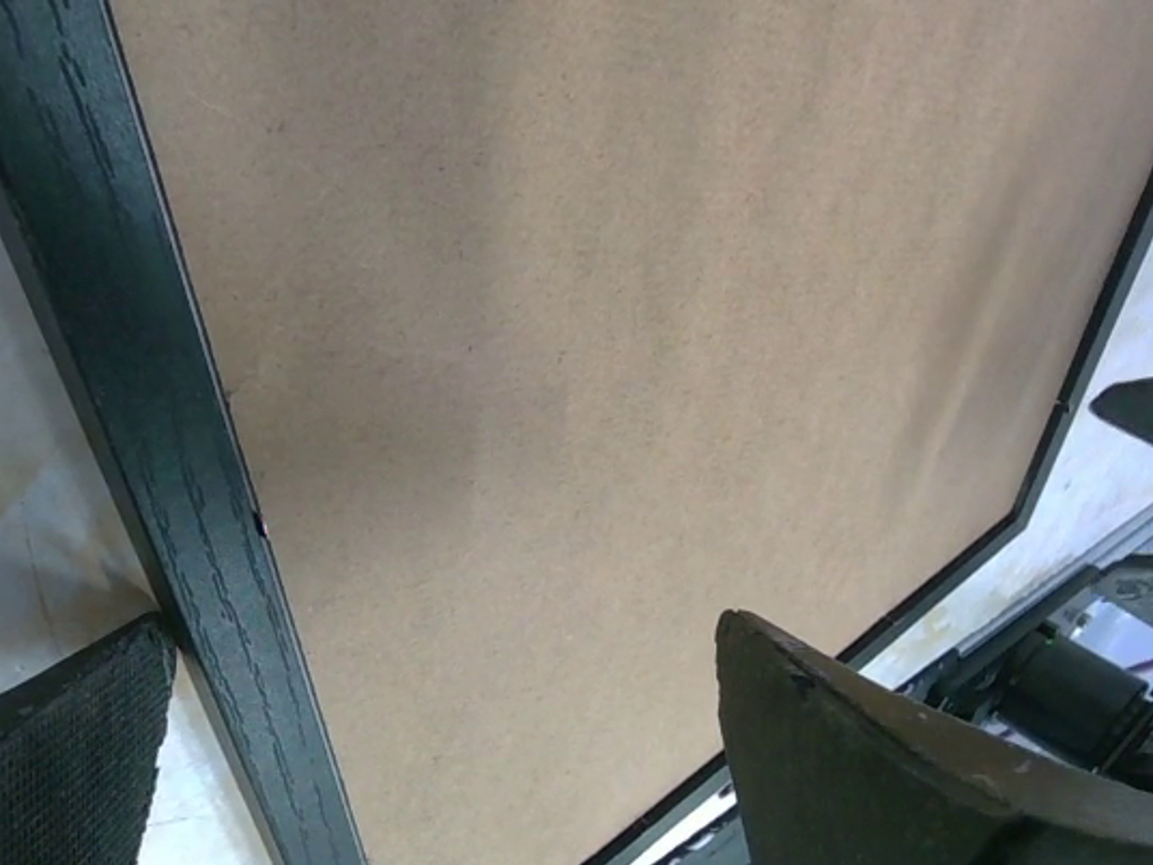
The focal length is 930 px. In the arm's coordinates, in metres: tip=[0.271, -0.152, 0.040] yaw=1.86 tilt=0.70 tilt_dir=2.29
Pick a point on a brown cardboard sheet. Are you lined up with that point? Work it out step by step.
Brown cardboard sheet: at (646, 263)
Spot straight below the gripper: (357, 561)
Offset right in the image ~ 0.065 m
Offset up in the image ~ 0.041 m
Image right, in the arm's axes = (cos(yaw), sin(yaw)) = (cos(1.86), sin(1.86)) = (-0.285, 0.958)
Image up, in the arm's axes = (-sin(yaw), cos(yaw)) = (-0.958, -0.285)
Move = offset right * image right + offset up * image up = 0.065 * (-0.285, 0.958) + 0.041 * (-0.958, -0.285) = (-0.058, 0.051) m
New position = tip + move = (0.271, -0.152) + (-0.058, 0.051) = (0.213, -0.101) m
Length of the move = sqrt((-0.058)**2 + 0.051**2) = 0.077 m
Lined up (within 0.02 m)? 0.077 >= 0.02, so no
